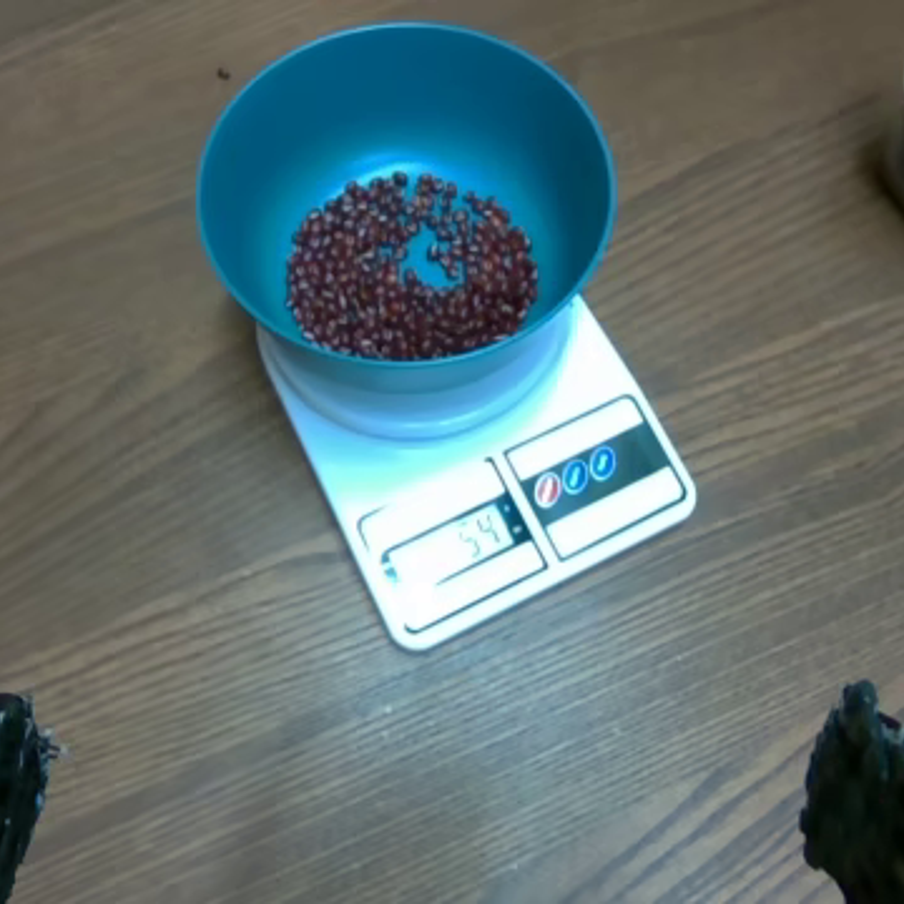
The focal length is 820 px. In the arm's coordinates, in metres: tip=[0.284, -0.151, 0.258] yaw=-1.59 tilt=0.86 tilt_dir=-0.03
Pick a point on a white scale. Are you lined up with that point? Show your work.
White scale: pixel (505, 478)
Going straight down, the gripper lands at: (424, 784)
Error right in the image ≈ 0.035 m
Error up in the image ≈ 0.128 m
Image right, in the arm's axes = (cos(yaw), sin(yaw)) = (cos(-1.59), sin(-1.59)) = (-0.019, -1.000)
Image up, in the arm's axes = (-sin(yaw), cos(yaw)) = (1.000, -0.019)
Move = error right × image right + error up × image up = 0.035 × (-0.019, -1.000) + 0.128 × (1.000, -0.019) = (0.127, -0.037) m
New position = tip + move = (0.284, -0.151) + (0.127, -0.037) = (0.411, -0.188) m
Distance to move = √(0.127² + (-0.037)²) = 0.132 m
Lined up (within 0.02 m)? 0.132 ≥ 0.02, so no
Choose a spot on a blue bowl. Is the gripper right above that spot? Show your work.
Blue bowl: pixel (418, 99)
Going straight down, the gripper lands at: (424, 784)
Error right in the image ≈ -0.009 m
Error up in the image ≈ 0.294 m
Image right, in the arm's axes = (cos(yaw), sin(yaw)) = (cos(-1.59), sin(-1.59)) = (-0.019, -1.000)
Image up, in the arm's axes = (-sin(yaw), cos(yaw)) = (1.000, -0.019)
Move = error right × image right + error up × image up = -0.009 × (-0.019, -1.000) + 0.294 × (1.000, -0.019) = (0.294, 0.003) m
New position = tip + move = (0.284, -0.151) + (0.294, 0.003) = (0.578, -0.148) m
Distance to move = √(0.294² + 0.003²) = 0.294 m
Lined up (within 0.02 m)? 0.294 ≥ 0.02, so no
